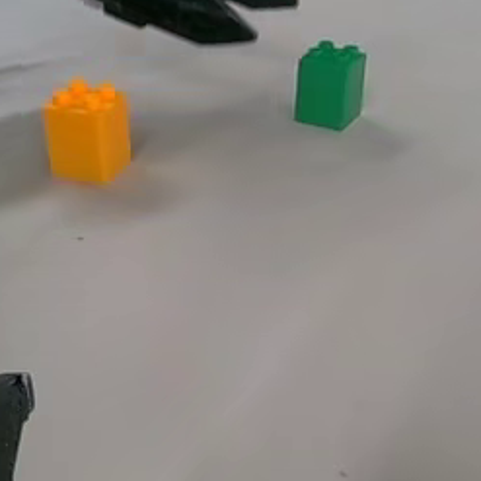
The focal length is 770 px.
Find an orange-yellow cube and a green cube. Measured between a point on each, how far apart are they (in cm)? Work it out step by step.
Orange-yellow cube: pixel (86, 117), depth ≈ 35.8 cm
Green cube: pixel (330, 73), depth ≈ 42.3 cm
Difference across the image ≈ 12.7 cm
Depth difference = 42.3 - 35.8 = 6.5 cm
Distance = sqrt(difference across the image^2 + depth difference^2) = sqrt(12.7^2 + 6.5^2) = 14.3 cm
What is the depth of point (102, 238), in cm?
34.1
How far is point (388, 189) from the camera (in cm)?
38.5
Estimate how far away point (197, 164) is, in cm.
39.6
